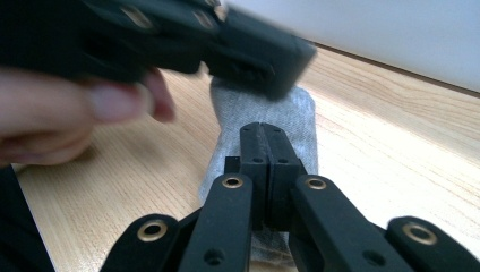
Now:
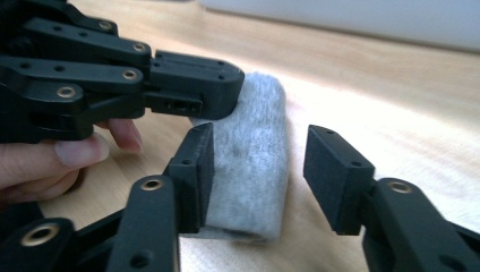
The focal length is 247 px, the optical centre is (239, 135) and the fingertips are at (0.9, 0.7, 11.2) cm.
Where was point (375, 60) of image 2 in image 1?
[399, 93]
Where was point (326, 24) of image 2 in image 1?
[353, 50]
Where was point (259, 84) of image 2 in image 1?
[296, 97]
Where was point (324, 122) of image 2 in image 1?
[349, 148]
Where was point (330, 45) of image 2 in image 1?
[354, 72]
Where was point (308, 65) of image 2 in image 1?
[333, 87]
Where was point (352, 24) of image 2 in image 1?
[380, 54]
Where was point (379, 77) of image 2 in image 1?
[404, 110]
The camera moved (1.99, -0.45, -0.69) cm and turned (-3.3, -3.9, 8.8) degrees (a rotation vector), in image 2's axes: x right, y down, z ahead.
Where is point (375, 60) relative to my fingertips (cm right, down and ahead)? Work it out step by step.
Match in image 1: (399, 93)
Lens distortion: small
Without the rotation = (399, 93) rotated by (3.3, 3.9, -8.8) degrees = (416, 49)
Parallax in x = 416 - 375 = 41 px
Pixels from centre = 416 - 239 = 177 px
Depth = (focal length · move right - pixels from centre · move ahead) / parallax = (247 · 1.99 - 177 · (-0.69)) / 41 = (491.53 - (-122.13)) / 41 = 613.66 / 41 = 15.0 cm
Right of the camera = (x - centre x) · depth / focal length = (375 - 239) · 15.0 / 247 = 8.3 cm
Down from the camera = (y - centre y) · depth / focal length = (60 - 135) · 15.0 / 247 = -4.6 cm
From the fingertips = (right, down, depth) - fingertips = (8.3, -4.6, 15.0) - (0.9, 0.7, 11.2) = (7.4, -5.3, 3.8) cm
Between the fingers? no
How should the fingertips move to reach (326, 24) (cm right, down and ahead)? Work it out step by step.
Match in image 1: (353, 50)
Lens distortion: small
Without the rotation = (353, 50) rotated by (3.3, 3.9, -8.8) degrees = (361, 12)
Parallax in x = 361 - 326 = 35 px
Pixels from centre = 361 - 239 = 122 px
Depth = (focal length · move right - pixels from centre · move ahead) / parallax = (247 · 1.99 - 122 · (-0.69)) / 35 = (491.53 - (-84.18)) / 35 = 575.71 / 35 = 16.4 cm
Right of the camera = (x - centre x) · depth / focal length = (326 - 239) · 16.4 / 247 = 5.8 cm
Down from the camera = (y - centre y) · depth / focal length = (24 - 135) · 16.4 / 247 = -7.4 cm
From the fingertips = (right, down, depth) - fingertips = (5.8, -7.4, 16.4) - (0.9, 0.7, 11.2) = (4.9, -8.1, 5.2) cm
Between the fingers? no
